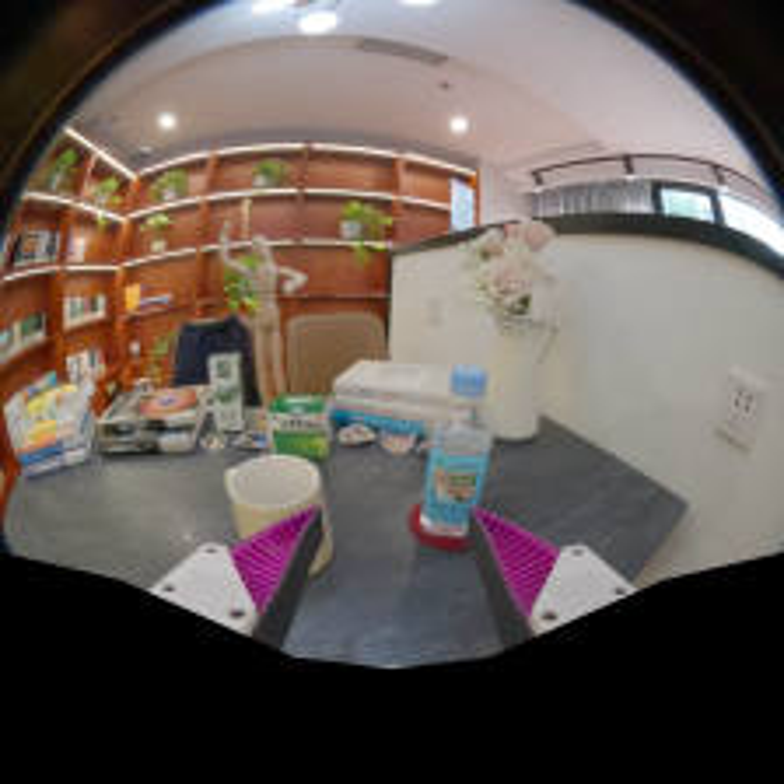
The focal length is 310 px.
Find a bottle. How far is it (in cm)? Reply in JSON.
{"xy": [460, 456], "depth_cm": 25.3}
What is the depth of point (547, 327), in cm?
43.7
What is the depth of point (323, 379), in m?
1.10
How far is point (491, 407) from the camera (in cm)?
49.1
